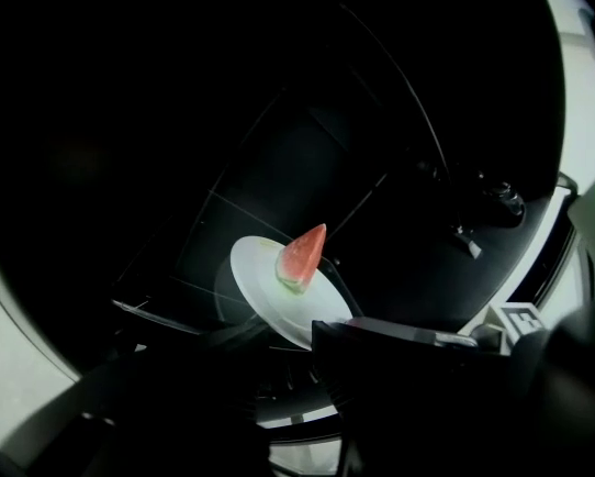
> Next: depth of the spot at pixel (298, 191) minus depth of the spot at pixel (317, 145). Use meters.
The spot at pixel (298, 191) is 0.043 metres farther back.
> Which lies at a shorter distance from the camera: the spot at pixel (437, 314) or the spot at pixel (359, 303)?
I'd say the spot at pixel (437, 314).
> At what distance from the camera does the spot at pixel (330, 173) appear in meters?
Maybe 0.318 metres.
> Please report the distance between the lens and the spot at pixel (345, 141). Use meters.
0.286 metres from the camera.
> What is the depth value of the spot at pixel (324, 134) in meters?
Depth: 0.273 metres.
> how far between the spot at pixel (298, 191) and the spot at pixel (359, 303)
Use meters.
Around 0.246 metres.
